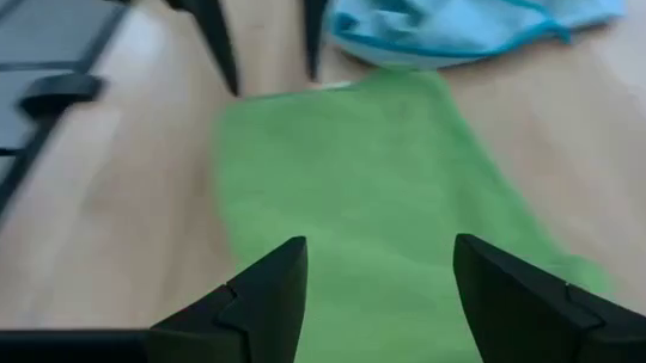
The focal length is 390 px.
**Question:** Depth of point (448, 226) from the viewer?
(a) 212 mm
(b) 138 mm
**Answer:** a

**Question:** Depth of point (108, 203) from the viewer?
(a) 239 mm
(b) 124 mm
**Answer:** a

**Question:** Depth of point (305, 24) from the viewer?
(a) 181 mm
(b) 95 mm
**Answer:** a

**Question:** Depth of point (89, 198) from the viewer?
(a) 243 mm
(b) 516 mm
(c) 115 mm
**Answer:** a

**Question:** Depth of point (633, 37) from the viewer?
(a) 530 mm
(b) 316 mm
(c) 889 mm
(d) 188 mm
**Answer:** b

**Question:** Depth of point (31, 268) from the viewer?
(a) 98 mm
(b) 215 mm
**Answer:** b

